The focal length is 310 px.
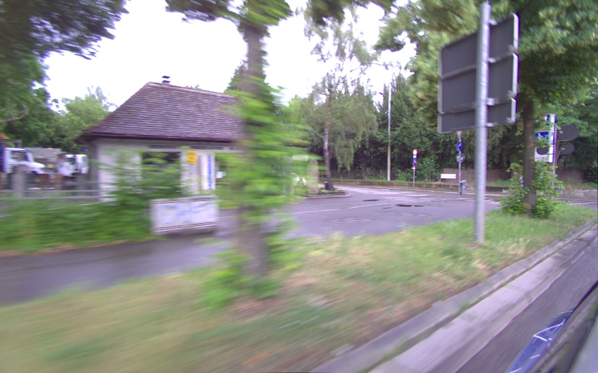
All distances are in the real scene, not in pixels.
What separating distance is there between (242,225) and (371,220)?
4039 mm

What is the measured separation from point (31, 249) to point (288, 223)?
18.4 feet

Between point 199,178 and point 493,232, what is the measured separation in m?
6.80

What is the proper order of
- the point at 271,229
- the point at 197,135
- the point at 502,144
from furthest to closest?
the point at 502,144 > the point at 197,135 > the point at 271,229

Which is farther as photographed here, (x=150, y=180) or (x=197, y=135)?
(x=197, y=135)

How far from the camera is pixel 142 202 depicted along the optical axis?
20.9 ft

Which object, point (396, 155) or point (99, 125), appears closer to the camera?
point (99, 125)

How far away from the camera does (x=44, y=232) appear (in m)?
5.52

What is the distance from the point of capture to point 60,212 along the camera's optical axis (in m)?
5.80

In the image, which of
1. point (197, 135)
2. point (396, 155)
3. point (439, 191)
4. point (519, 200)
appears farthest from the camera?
point (396, 155)

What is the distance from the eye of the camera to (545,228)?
759 centimetres

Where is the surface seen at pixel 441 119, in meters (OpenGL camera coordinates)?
(3.43, 1.43, -7.22)

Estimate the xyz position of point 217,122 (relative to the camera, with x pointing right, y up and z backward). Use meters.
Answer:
(-4.07, 3.03, -16.18)

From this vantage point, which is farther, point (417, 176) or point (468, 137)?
point (417, 176)

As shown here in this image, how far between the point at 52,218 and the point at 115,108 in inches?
366

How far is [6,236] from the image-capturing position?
5178 mm

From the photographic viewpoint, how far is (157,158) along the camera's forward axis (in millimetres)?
6879

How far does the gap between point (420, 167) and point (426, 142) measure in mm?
2539

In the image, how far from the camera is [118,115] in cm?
1336

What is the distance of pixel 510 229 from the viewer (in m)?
7.43

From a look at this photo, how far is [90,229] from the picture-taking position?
18.9 feet

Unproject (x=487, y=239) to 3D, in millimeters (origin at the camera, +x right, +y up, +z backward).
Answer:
(4078, -1150, -6540)

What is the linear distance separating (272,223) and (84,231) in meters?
4.57
